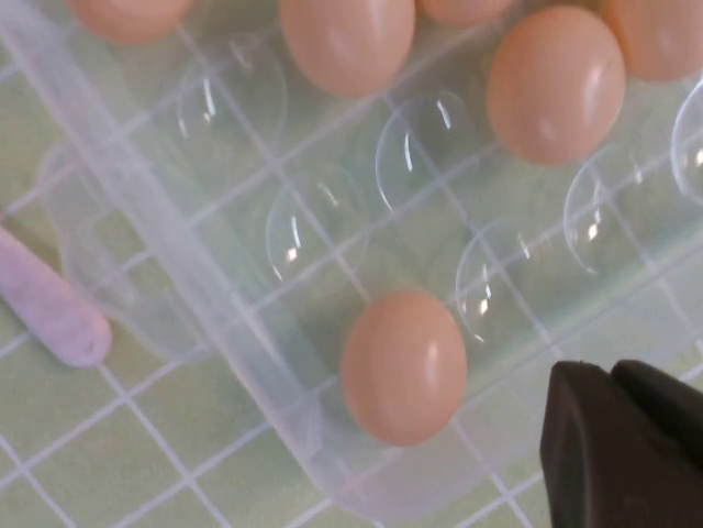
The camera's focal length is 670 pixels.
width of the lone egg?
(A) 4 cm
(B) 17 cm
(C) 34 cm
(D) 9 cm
A
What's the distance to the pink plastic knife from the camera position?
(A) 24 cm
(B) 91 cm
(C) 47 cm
A
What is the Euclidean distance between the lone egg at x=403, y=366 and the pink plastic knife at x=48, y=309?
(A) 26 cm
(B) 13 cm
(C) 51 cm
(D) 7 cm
B
